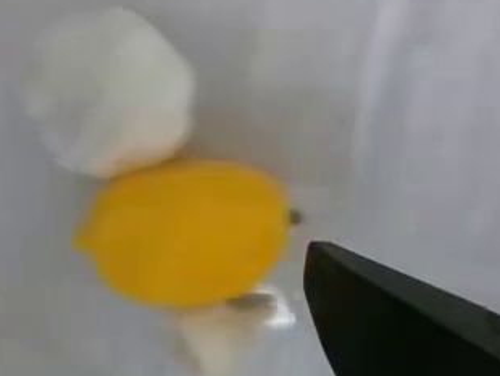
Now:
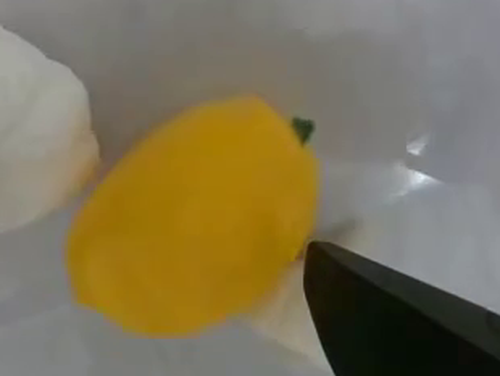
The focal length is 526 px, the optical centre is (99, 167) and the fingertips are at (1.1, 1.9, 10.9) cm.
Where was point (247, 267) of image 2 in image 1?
[207, 283]
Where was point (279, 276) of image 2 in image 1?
[219, 300]
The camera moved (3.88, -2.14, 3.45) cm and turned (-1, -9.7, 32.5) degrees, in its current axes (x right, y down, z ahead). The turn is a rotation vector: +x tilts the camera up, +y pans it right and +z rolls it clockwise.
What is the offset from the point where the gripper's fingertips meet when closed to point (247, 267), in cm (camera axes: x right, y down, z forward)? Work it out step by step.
Same point in image 1: (207, 283)
Lens distortion: small
Corrected for the turn = (207, 283) rotated by (1, 9.7, -32.5) degrees = (346, 175)
Parallax in x = 346 - 247 = 99 px
Pixels from centre = 346 - 99 = 247 px
Depth = (focal length * move right - pixels from centre * move ahead) / parallax = (526 * 3.88 - 247 * 3.45) / 99 = (2040.88 - 852.15) / 99 = 1188.73 / 99 = 12.0 cm
Right of the camera = (x - centre x) * depth / focal length = (247 - 99) * 12.0 / 526 = 3.4 cm
Down from the camera = (y - centre y) * depth / focal length = (267 - 167) * 12.0 / 526 = 2.3 cm
From the fingertips = (right, down, depth) - fingertips = (3.4, 2.3, 12.0) - (1.1, 1.9, 10.9) = (2.3, 0.4, 1.1) cm
Between the fingers? maybe
